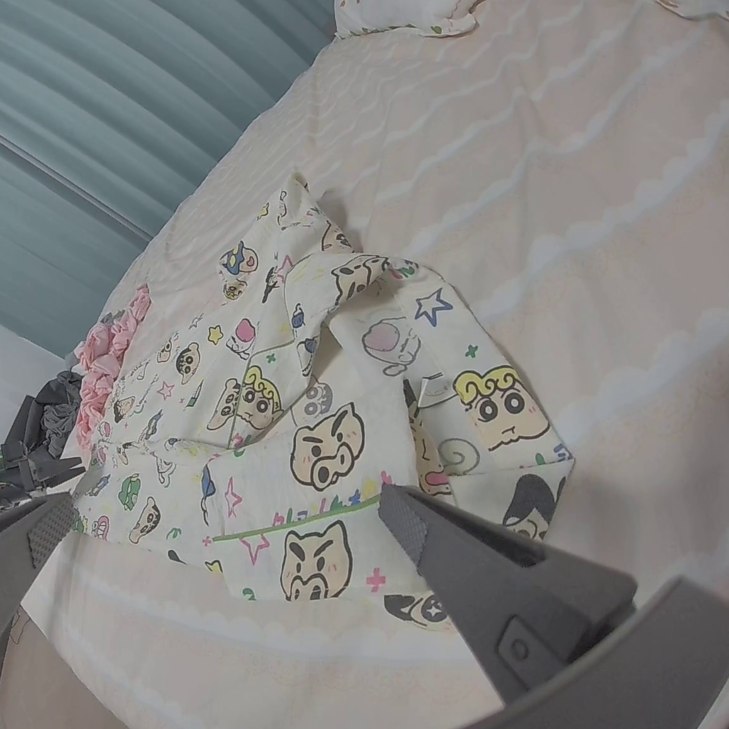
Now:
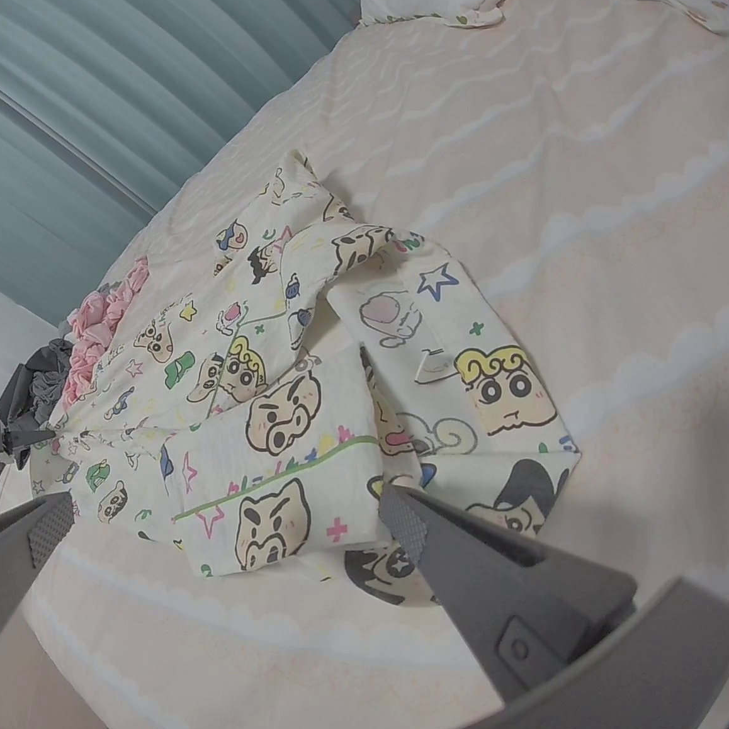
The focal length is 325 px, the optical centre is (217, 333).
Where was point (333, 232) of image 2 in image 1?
[332, 262]
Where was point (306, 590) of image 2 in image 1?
[336, 605]
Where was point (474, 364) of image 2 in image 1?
[471, 385]
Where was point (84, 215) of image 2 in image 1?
[80, 245]
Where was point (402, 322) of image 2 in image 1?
[402, 348]
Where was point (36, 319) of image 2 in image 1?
[42, 351]
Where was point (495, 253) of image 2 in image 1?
[485, 275]
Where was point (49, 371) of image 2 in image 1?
[59, 403]
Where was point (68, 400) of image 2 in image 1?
[82, 432]
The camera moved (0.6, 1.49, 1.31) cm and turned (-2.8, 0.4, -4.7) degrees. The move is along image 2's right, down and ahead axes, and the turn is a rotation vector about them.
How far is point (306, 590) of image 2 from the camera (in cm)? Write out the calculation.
Match in image 1: (336, 605)
Lens distortion: too large to triangulate
Depth by eye ≈ 12.6 cm
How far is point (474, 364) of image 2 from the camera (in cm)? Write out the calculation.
Match in image 1: (471, 385)
Lens distortion: too large to triangulate
Depth by eye ≈ 12.2 cm
